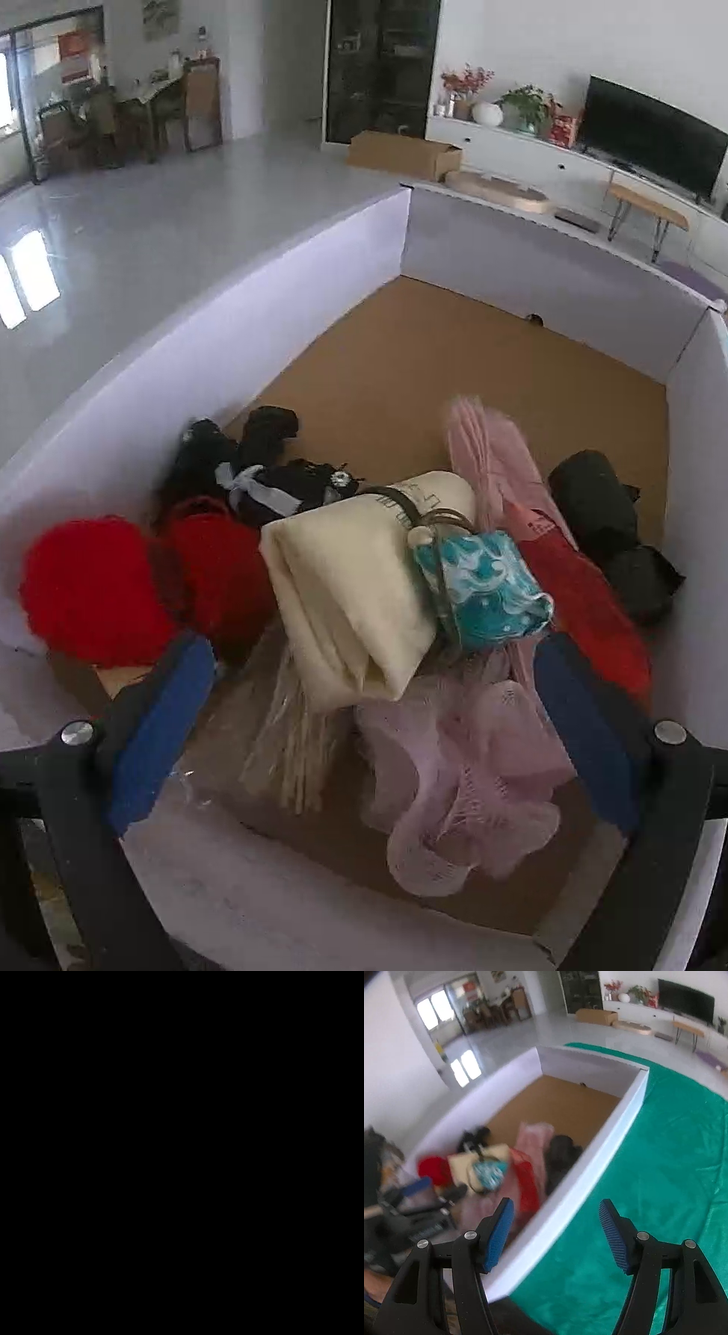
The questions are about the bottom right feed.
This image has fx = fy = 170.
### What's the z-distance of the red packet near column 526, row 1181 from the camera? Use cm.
22.9 cm

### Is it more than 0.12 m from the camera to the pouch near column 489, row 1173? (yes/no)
yes

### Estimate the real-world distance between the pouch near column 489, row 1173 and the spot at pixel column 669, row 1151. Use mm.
322 mm

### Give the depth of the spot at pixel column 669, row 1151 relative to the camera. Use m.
0.277 m

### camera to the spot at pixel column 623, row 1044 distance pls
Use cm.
165.8 cm

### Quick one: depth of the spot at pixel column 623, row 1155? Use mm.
298 mm

